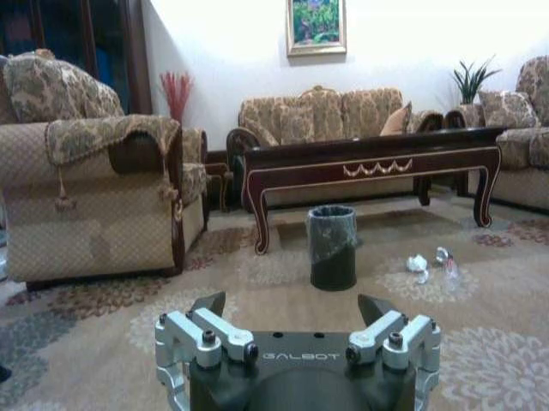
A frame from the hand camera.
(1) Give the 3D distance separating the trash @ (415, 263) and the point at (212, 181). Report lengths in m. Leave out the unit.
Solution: 2.1
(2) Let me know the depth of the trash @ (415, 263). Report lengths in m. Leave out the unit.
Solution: 1.3
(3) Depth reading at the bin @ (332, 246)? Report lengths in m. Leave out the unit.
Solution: 1.2
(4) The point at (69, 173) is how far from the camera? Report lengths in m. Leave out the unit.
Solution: 1.3
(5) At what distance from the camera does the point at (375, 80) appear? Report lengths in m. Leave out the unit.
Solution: 3.7
